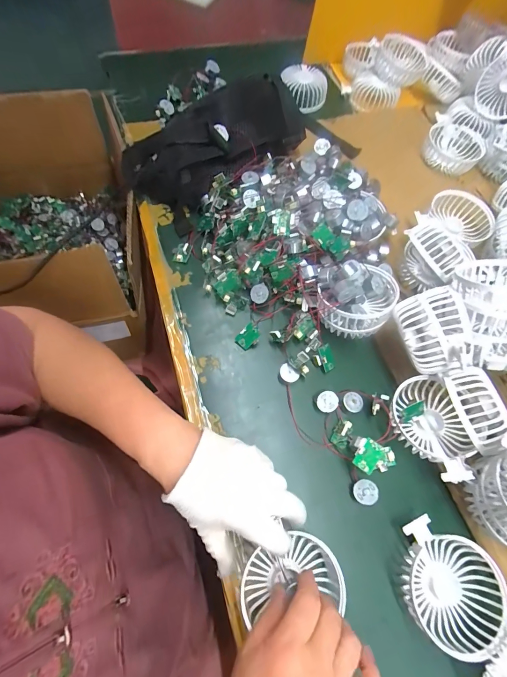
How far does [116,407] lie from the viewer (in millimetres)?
295

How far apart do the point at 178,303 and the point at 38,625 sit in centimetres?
30.6

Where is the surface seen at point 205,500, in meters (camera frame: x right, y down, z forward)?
(-0.038, 0.127, 0.256)

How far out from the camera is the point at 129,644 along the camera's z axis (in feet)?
0.789

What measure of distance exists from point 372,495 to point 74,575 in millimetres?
261

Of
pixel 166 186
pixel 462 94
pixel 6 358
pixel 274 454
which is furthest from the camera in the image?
pixel 462 94

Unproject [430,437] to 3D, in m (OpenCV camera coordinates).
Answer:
(0.188, 0.106, 0.353)

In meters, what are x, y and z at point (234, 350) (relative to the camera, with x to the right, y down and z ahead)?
(-0.023, 0.015, 0.392)

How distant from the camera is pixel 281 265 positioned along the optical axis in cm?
38.9

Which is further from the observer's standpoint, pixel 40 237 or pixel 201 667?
pixel 40 237

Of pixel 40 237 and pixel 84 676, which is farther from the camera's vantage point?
pixel 40 237

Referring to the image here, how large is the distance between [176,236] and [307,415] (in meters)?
0.290

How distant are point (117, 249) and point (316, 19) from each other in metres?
0.547

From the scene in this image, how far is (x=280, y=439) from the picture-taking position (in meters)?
0.355

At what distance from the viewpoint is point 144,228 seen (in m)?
0.454

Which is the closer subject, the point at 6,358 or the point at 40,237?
the point at 6,358

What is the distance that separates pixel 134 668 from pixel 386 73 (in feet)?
2.806

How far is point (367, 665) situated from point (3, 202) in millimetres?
889

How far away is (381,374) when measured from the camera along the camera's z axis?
1.281 ft

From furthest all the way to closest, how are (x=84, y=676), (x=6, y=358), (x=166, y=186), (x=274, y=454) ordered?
(x=166, y=186) > (x=274, y=454) > (x=6, y=358) > (x=84, y=676)

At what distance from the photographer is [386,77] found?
585 mm

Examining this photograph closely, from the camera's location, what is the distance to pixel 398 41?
58.1 cm

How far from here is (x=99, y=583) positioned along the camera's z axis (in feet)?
0.760
